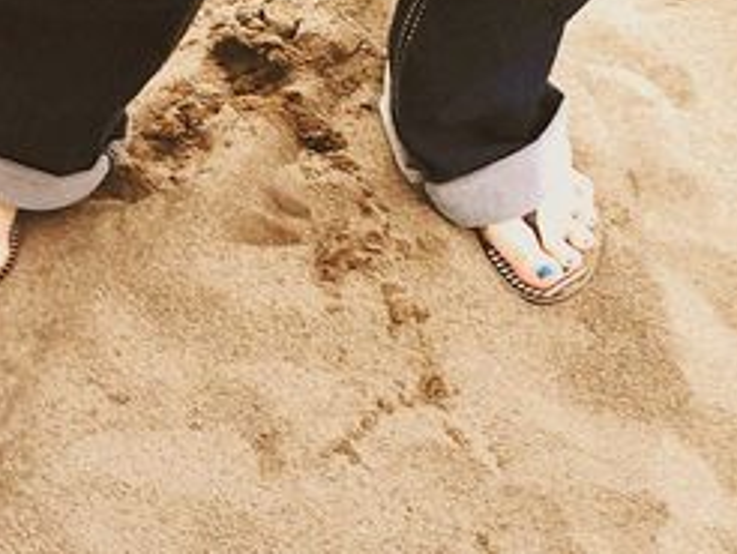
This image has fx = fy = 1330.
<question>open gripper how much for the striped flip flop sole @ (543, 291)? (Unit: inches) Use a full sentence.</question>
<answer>The striped flip flop sole @ (543, 291) is roughly 3.3in across.</answer>
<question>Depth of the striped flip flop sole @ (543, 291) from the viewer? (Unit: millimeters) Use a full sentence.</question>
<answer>The estimated depth of the striped flip flop sole @ (543, 291) from the camera is 1121mm.</answer>
